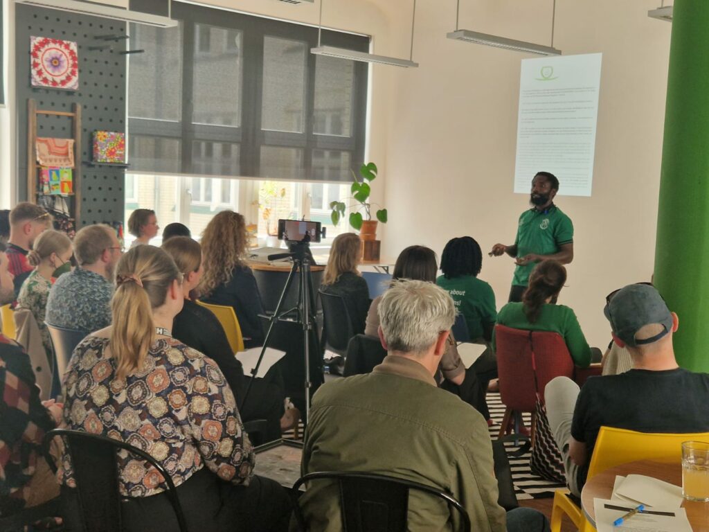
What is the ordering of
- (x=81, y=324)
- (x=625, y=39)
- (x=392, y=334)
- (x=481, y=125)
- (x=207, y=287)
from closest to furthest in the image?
(x=392, y=334) → (x=81, y=324) → (x=207, y=287) → (x=625, y=39) → (x=481, y=125)

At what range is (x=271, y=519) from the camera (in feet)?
7.39

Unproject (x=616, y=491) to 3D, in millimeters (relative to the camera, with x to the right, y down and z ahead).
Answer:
(604, 520, 1781)

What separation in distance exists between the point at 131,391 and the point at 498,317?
2360 millimetres

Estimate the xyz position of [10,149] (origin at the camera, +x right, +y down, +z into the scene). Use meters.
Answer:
(-2.68, -0.91, 6.03)

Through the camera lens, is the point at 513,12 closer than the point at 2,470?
No

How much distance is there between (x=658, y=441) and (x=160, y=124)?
6071 mm

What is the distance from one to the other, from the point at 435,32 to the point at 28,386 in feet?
22.4

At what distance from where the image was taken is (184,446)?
2023 mm

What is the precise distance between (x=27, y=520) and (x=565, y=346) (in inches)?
97.1

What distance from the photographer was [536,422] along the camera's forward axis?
387 centimetres

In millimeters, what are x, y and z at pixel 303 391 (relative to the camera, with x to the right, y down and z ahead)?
(-268, 662, 4066)

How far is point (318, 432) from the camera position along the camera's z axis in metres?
1.83

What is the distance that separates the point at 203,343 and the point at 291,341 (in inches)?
49.1

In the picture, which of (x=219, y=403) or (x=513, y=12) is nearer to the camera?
(x=219, y=403)

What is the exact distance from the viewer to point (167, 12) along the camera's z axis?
23.3 ft

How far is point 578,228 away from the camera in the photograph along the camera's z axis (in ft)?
22.4

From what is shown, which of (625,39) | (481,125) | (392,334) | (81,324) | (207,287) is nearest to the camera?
(392,334)

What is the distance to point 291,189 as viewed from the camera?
8.40 m

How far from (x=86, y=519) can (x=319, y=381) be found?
7.83 feet

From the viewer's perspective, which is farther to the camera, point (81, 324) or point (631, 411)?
point (81, 324)

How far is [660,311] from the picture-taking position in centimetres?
214

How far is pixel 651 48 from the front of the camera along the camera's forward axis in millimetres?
6188
